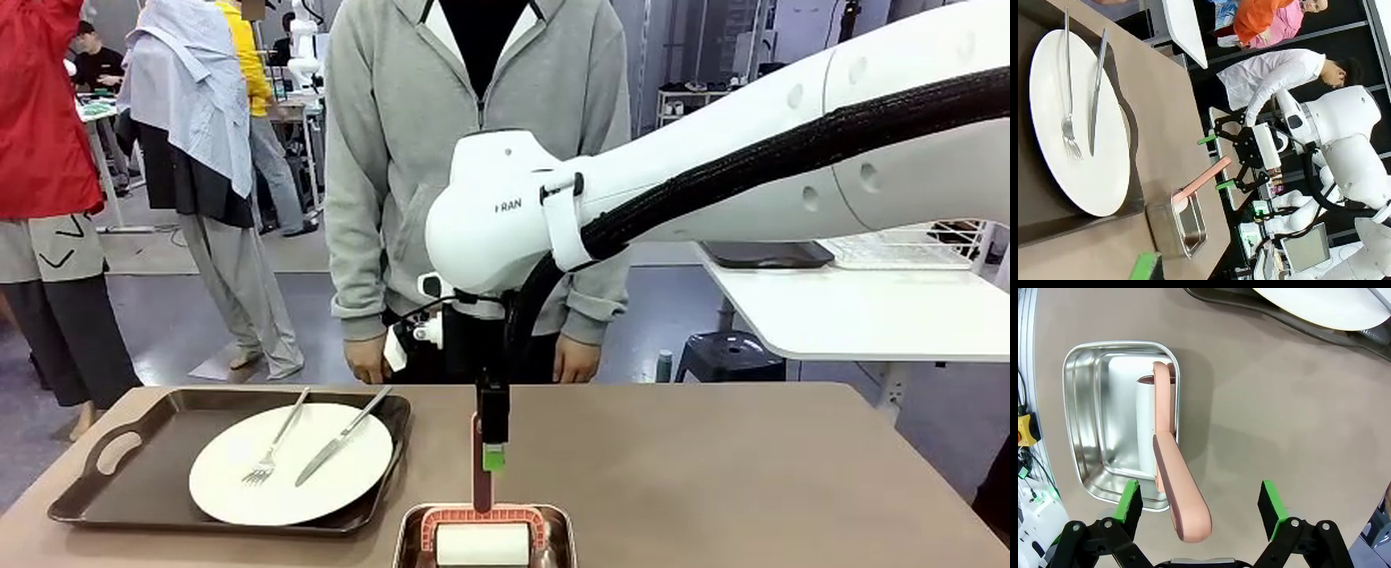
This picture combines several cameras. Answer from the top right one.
Query: What's the distance from my viewpoint to the surface at (1080,17), in centimetres? Format: JSON
Result: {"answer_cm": 64.9}
Query: What's the front-to-back distance from the surface at (1079,242) to the surface at (1202,8), relative to the camera, in centimetres? Format: JSON
Result: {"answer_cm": 175.1}
Query: ok so the surface at (1099,163) and the surface at (1338,134), which one is further away from the camera in this shot
Format: JSON
Result: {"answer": "surface at (1338,134)"}
Query: How far is the surface at (1034,4) from where the picture was taken, in centimetres? Format: JSON
Result: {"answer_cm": 47.6}
Query: For this image, determine the depth of the surface at (1193,162). I need it in centimetres. Format: JSON
Result: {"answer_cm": 115.4}
